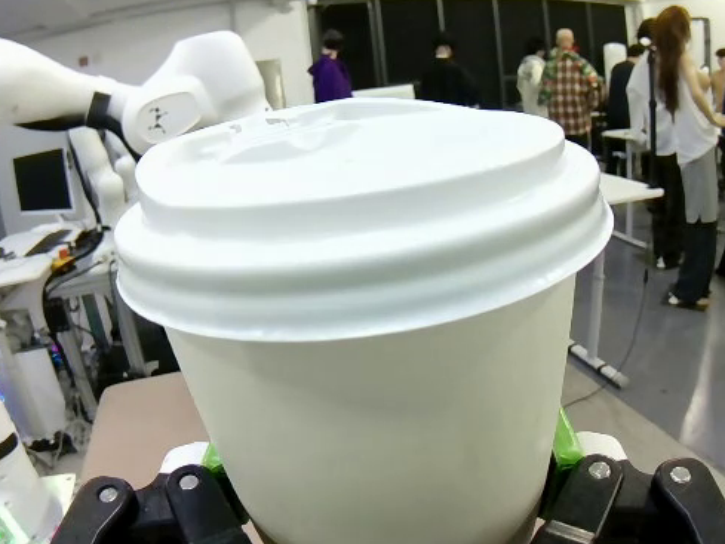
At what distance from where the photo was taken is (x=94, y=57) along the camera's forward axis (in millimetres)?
5325

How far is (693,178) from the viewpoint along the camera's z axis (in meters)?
2.55

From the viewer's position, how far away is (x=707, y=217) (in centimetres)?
257.9

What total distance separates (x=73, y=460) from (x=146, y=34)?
195.99 inches

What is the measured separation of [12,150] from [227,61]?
220.39 inches

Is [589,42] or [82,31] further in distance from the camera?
[589,42]

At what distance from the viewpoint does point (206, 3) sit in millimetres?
5443

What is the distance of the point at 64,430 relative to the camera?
2.16m

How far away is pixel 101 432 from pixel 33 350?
64.78 inches

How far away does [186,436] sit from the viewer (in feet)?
2.49

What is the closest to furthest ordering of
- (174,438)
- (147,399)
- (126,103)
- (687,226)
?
(126,103) → (174,438) → (147,399) → (687,226)

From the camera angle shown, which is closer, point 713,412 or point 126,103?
point 126,103

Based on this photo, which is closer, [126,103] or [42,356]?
[126,103]

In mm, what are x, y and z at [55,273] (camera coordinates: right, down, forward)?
(-1338, 16, 2093)

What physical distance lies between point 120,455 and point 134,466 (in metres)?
0.04

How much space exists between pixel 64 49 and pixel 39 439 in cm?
496.0

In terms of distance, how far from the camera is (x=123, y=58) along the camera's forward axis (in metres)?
5.40

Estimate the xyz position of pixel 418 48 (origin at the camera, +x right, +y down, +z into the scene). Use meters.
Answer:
(0.682, -2.711, 6.133)

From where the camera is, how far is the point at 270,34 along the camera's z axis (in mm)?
5744

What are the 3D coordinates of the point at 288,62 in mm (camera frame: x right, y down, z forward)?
(-863, -2411, 5876)

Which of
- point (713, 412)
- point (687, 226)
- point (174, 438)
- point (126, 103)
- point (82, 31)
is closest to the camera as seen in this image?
point (126, 103)

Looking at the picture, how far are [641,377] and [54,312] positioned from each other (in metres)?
2.72

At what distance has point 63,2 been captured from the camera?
4.16 meters
